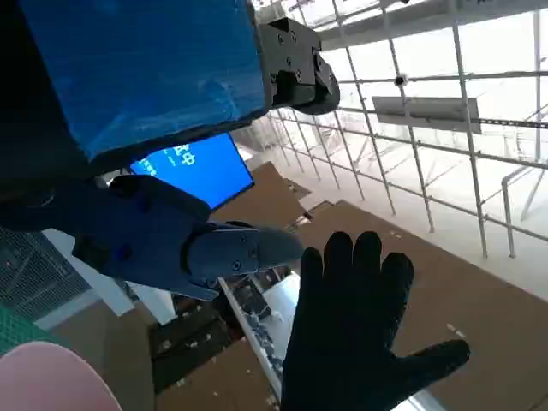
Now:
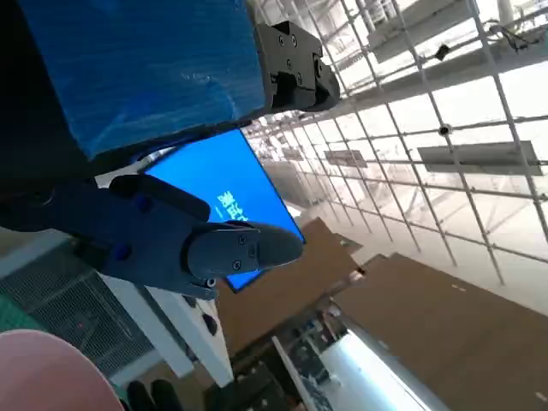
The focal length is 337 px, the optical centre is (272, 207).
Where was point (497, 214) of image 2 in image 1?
[436, 168]
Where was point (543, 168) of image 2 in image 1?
[483, 126]
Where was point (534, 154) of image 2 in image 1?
[478, 112]
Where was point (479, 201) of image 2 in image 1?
[422, 154]
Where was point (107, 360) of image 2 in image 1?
[38, 298]
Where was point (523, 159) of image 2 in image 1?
[467, 116]
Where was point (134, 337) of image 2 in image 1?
[68, 276]
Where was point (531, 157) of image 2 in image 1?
[474, 114]
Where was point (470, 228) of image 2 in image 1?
[411, 179]
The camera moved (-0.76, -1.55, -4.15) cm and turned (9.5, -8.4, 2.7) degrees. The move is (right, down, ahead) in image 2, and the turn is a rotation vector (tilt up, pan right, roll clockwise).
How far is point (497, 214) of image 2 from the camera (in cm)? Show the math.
Match in image 1: (436, 168)
Lens distortion: small
Without the rotation = (436, 168) rotated by (-9.5, 8.4, -2.7) degrees = (500, 214)
Disparity in x = 500 − 497 = 3 px, too small to triangulate
Estimated depth ≈ 303.1 cm
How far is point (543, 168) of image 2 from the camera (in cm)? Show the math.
Match in image 1: (483, 126)
Lens distortion: small
Without the rotation = (483, 126) rotated by (-9.5, 8.4, -2.7) degrees = (548, 166)
Disparity in x = 548 − 543 = 5 px, too small to triangulate
Estimated depth ≈ 245.1 cm
